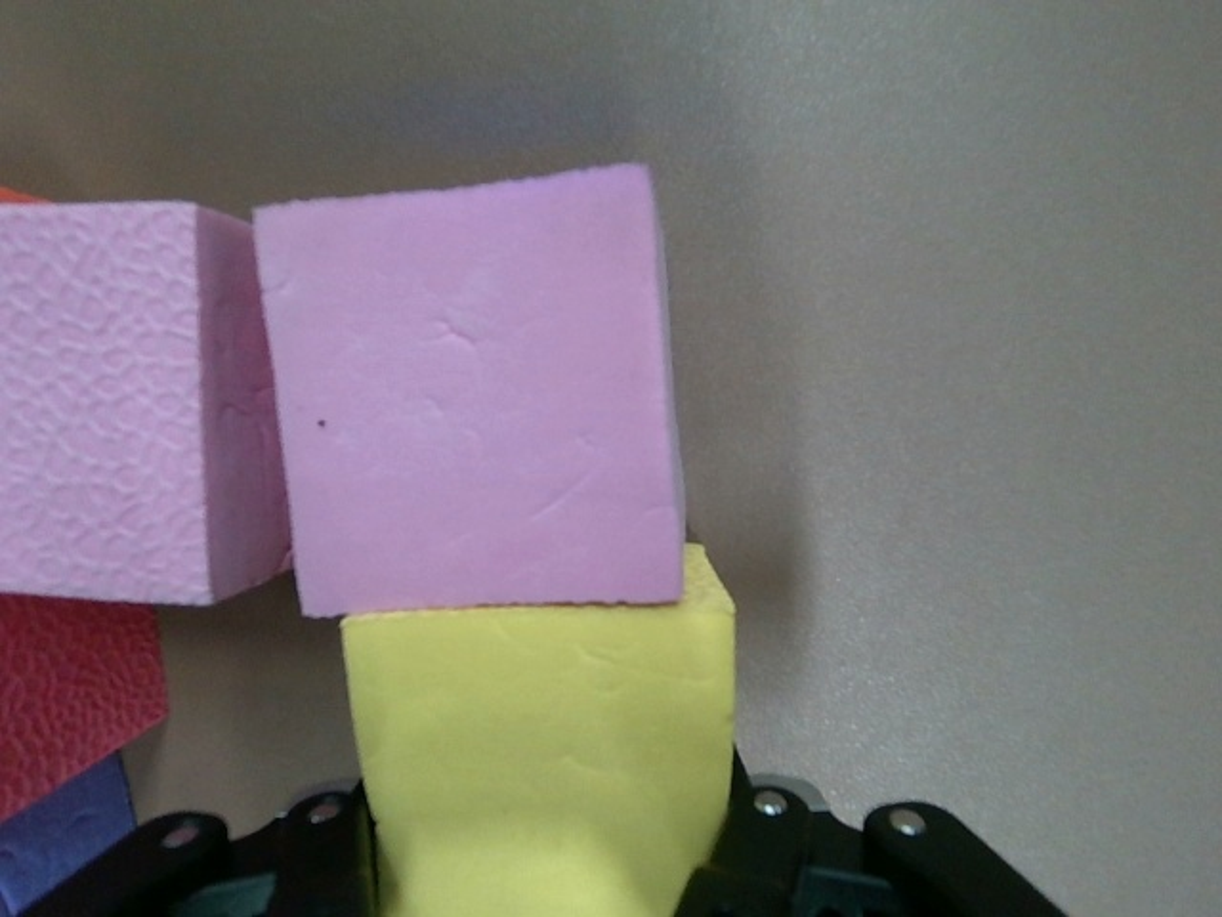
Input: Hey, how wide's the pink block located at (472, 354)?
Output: around 0.058 meters
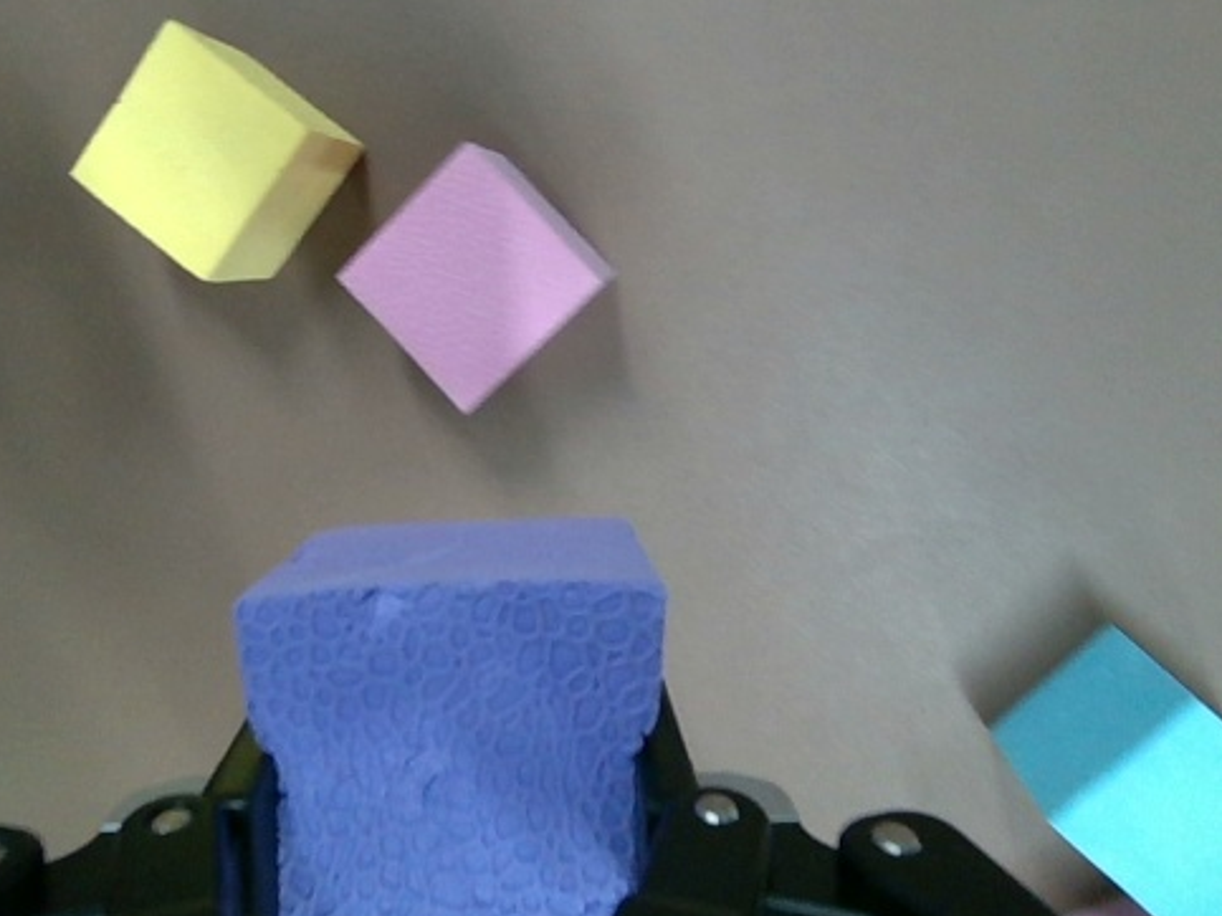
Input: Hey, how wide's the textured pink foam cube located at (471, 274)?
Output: around 0.063 meters
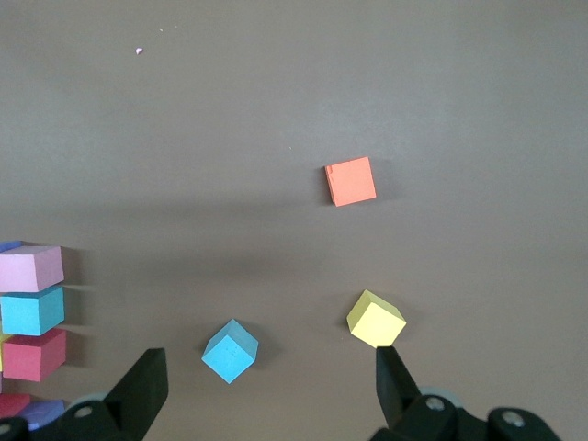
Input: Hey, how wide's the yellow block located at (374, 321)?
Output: around 0.078 meters
